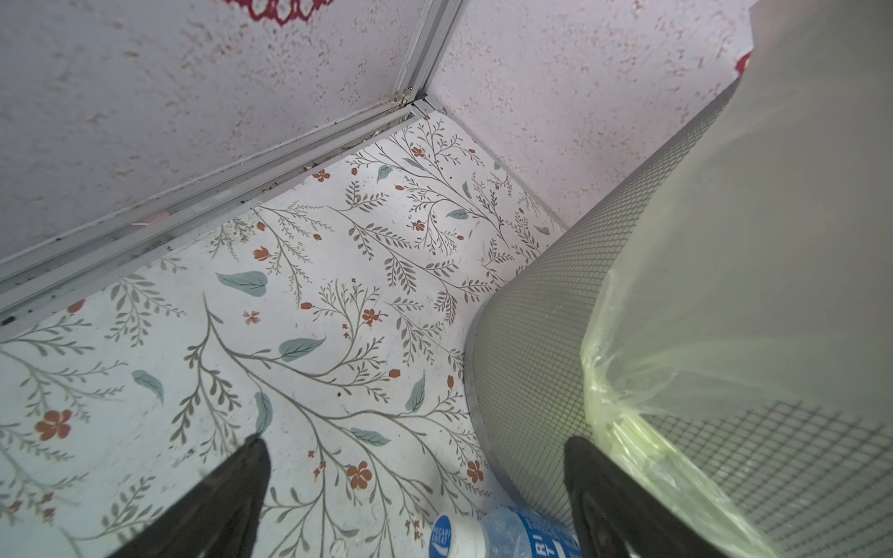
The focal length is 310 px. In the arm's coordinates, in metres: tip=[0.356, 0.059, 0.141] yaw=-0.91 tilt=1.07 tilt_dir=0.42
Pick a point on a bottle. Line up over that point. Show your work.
Bottle: pixel (482, 535)
Going straight down, the gripper lands at: (337, 468)
Offset right in the picture ≈ 0.078 m
Offset up in the picture ≈ -0.032 m
Picture right, in the arm's axes = (cos(yaw), sin(yaw)) = (cos(-0.91), sin(-0.91)) = (0.614, -0.790)
Picture up, in the arm's axes = (-sin(yaw), cos(yaw)) = (0.790, 0.614)
Move = offset right × picture right + offset up × picture up = 0.078 × (0.614, -0.790) + (-0.032) × (0.790, 0.614) = (0.023, -0.081) m
New position = tip + move = (0.356, 0.059) + (0.023, -0.081) = (0.379, -0.022) m
Length of the move = √(0.023² + (-0.081)²) = 0.084 m
Already lined up (within 0.02 m)? 0.084 ≥ 0.02, so no
